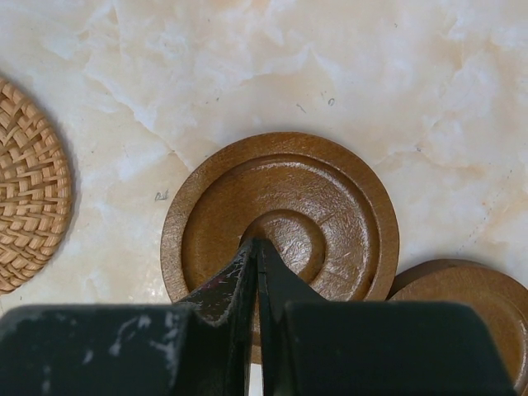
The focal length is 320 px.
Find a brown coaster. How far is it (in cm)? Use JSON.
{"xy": [294, 189], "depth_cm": 14.4}
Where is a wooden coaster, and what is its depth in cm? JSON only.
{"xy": [497, 297], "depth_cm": 16.3}
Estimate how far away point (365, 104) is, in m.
0.151
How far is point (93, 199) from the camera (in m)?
0.145
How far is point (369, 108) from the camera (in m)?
0.152
